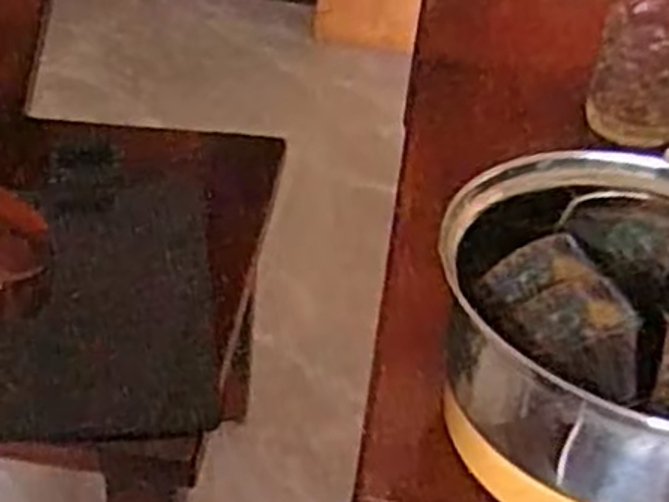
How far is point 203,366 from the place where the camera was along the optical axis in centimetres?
85.0

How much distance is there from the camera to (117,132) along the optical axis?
1130mm

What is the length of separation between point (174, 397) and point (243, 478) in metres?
0.491

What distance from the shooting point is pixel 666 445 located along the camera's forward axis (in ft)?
1.226

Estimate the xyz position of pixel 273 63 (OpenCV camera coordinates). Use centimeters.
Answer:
(-13.1, -39.6, 209.4)

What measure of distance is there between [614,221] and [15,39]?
81.2 centimetres

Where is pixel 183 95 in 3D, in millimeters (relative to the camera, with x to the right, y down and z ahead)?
(-313, -323, 2033)

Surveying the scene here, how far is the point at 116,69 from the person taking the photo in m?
2.035

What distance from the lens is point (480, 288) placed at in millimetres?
408

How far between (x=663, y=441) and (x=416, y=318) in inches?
5.87

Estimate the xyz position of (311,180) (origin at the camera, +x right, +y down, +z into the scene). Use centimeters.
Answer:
(-4.6, -12.7, 179.6)

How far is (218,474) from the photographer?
128.0 cm

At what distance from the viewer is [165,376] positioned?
83.6 cm

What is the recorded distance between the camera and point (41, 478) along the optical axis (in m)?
1.202

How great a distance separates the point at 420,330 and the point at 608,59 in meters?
0.258

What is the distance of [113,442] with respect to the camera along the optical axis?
30.92 inches

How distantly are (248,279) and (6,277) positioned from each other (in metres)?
0.380
